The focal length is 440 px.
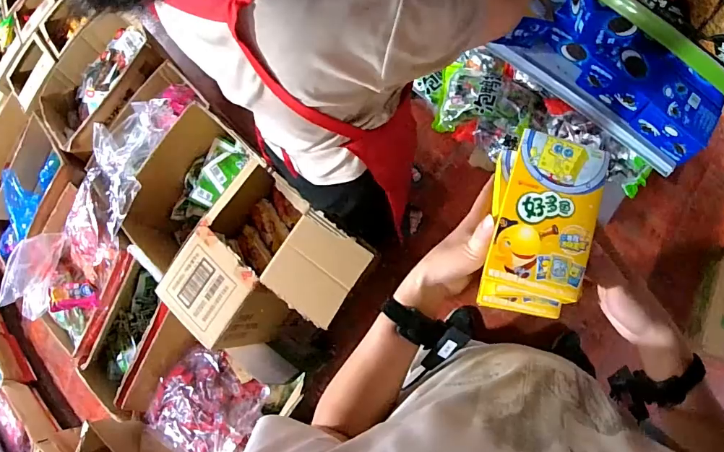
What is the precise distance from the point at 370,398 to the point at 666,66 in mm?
979

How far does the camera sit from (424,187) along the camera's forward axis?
1677 mm

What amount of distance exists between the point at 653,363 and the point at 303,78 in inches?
18.59

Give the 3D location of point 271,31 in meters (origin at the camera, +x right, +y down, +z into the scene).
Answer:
(-0.094, -0.174, 0.381)

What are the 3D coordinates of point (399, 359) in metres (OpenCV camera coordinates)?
(0.037, 0.151, 0.489)

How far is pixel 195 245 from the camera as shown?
2.991 feet

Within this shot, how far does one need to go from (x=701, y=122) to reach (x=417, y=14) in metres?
0.891

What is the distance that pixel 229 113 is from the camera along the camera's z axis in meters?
1.304

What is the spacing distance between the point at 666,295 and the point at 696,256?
226 millimetres

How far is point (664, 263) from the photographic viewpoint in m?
1.342

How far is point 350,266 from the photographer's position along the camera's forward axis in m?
0.877

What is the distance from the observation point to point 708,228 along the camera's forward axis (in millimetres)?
1361

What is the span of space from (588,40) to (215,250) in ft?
3.200

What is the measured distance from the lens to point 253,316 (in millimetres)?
971

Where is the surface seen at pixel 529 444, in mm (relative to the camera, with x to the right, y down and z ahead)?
(119, 176, 302)

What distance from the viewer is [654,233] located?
139.5 cm

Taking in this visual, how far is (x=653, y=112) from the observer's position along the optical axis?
0.859 m
